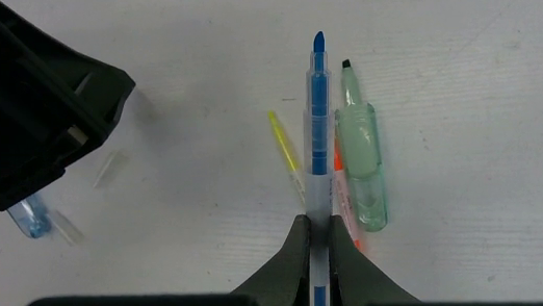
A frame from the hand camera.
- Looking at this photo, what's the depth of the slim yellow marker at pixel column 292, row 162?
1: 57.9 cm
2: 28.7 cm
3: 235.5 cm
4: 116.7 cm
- 2
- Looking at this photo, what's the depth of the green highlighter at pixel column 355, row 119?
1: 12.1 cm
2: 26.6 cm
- 2
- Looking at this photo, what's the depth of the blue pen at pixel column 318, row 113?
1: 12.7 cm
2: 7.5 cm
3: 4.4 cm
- 1
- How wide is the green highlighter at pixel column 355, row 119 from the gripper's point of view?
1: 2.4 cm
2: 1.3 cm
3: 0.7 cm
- 1
